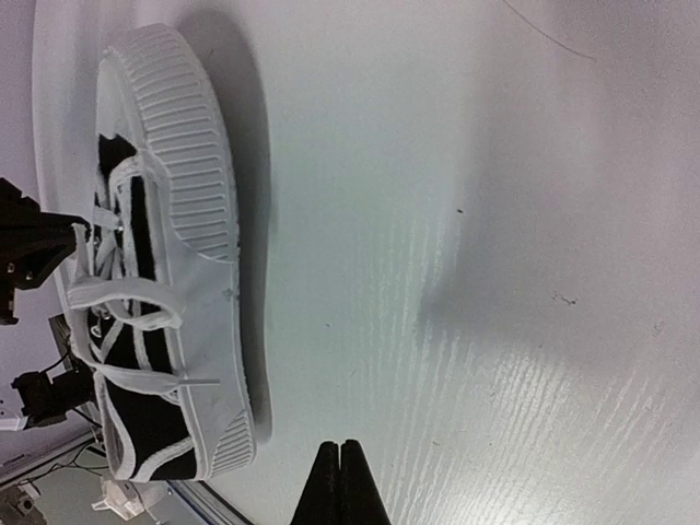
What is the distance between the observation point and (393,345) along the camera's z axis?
13.4 cm

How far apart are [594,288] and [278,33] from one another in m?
0.14

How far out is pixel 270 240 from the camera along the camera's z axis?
15.9 cm

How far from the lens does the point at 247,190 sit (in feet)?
0.52

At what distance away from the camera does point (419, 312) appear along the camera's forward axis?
12.4 centimetres

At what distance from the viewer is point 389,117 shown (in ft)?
0.36

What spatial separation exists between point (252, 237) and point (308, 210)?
0.04m

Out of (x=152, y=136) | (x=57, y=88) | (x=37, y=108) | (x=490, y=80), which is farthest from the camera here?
(x=37, y=108)

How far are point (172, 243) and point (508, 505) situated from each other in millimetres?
167

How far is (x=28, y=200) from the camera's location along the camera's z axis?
0.736ft

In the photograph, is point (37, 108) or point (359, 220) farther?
point (37, 108)

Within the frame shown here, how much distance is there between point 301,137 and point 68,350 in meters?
0.71

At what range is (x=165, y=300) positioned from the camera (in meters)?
0.13

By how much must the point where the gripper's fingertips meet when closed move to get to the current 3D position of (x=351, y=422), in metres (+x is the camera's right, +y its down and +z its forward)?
(0.002, 0.021, 0.067)

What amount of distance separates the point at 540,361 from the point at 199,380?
0.13m

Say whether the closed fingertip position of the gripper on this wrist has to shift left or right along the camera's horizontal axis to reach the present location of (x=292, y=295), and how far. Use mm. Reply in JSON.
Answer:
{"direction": "left", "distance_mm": 24}

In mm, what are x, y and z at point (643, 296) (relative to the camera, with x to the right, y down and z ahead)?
(80, 9, 78)

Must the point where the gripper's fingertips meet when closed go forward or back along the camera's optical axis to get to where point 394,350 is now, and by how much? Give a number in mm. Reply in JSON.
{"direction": "forward", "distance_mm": 41}

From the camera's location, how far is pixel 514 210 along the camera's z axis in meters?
0.10

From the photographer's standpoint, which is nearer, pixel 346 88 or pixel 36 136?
pixel 346 88

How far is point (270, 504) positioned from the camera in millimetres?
250

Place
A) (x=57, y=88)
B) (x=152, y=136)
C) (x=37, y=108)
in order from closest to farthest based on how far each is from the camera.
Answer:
(x=152, y=136) < (x=57, y=88) < (x=37, y=108)

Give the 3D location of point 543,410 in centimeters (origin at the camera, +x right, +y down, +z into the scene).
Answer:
(6.5, 4.8, 10.4)

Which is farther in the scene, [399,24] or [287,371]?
[287,371]

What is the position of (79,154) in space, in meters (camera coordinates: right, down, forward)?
(-0.270, -0.112, 0.311)

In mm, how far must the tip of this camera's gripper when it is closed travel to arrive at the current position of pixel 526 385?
59

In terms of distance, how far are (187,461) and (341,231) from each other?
137 mm
